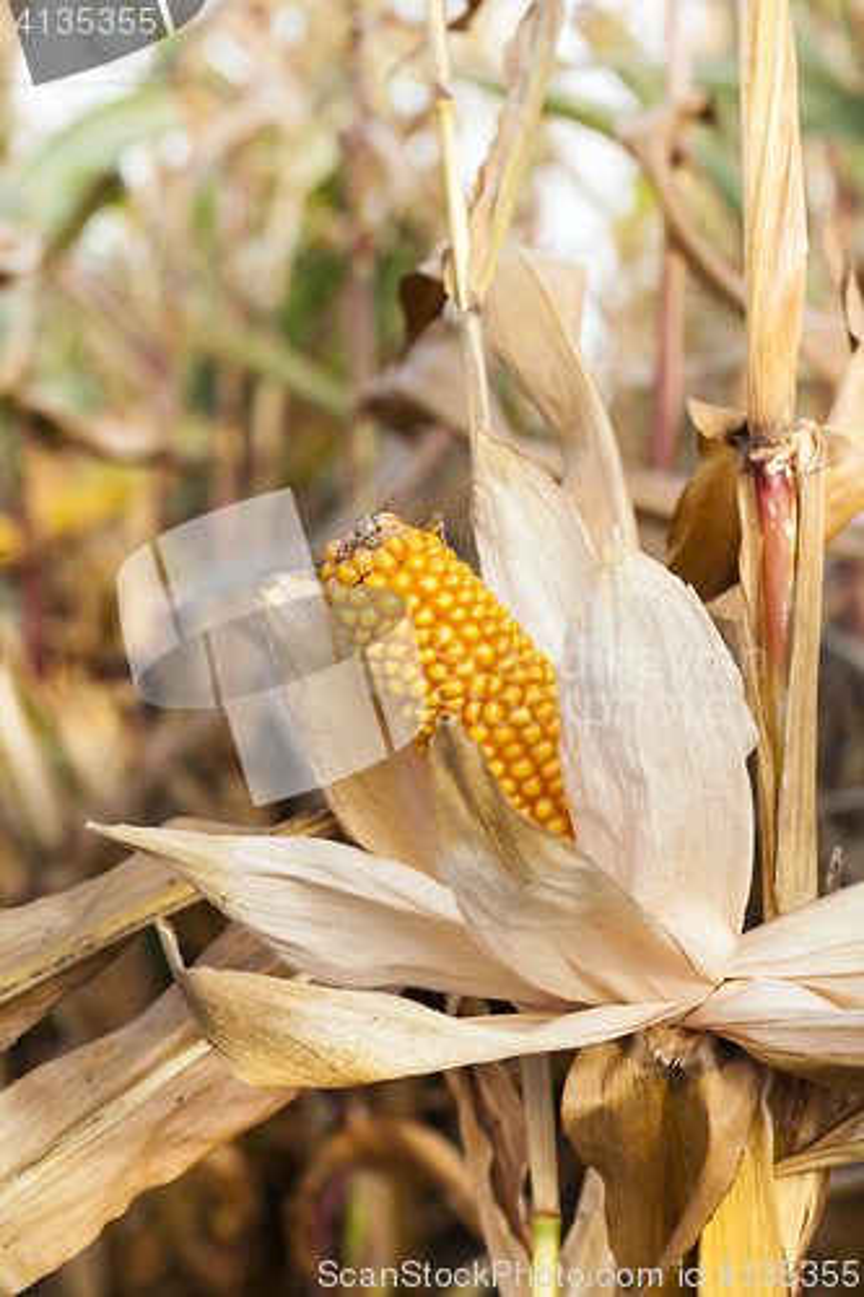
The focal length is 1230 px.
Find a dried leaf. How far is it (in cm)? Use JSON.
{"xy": [367, 1028], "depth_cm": 35.0}
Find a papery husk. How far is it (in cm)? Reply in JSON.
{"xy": [333, 911], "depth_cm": 39.0}
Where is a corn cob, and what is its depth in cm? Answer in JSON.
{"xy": [450, 654], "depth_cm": 39.0}
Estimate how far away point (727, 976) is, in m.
0.383
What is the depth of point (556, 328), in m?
0.499
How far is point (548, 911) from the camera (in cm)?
35.0
